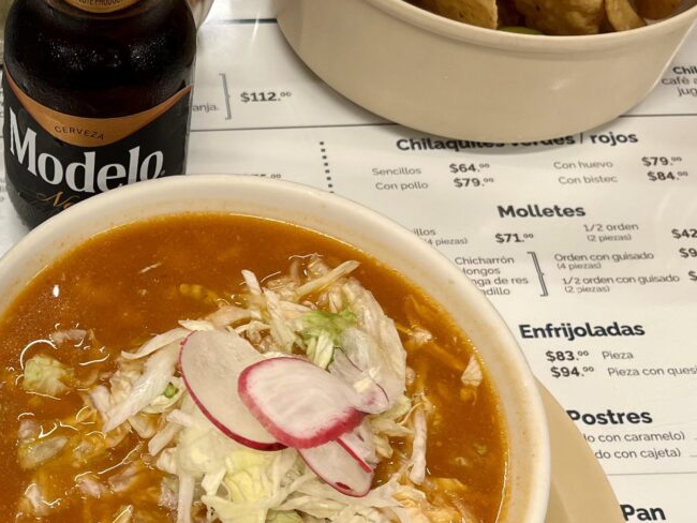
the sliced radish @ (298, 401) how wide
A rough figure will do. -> 25 mm.
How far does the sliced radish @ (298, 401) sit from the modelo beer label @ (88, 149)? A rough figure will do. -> 125 mm.
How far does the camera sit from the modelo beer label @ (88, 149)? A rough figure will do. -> 465 mm.
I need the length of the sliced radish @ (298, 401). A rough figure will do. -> 38 mm.
